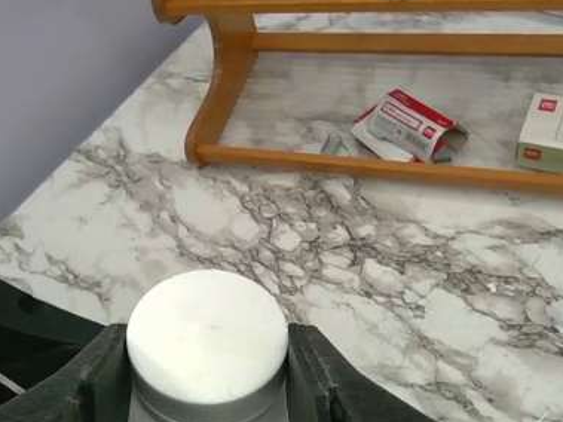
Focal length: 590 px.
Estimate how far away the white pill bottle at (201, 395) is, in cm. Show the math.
Physical size: about 3.6 cm
Endpoints: (132, 395), (284, 395)
Apparent size = 284 - 132 = 152 px
Distance from the camera = focal length * physical size / apparent size = 590 * 3.6 / 152 = 14.0 cm
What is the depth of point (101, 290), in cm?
54.3
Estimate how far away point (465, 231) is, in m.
0.478
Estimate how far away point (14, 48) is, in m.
0.602
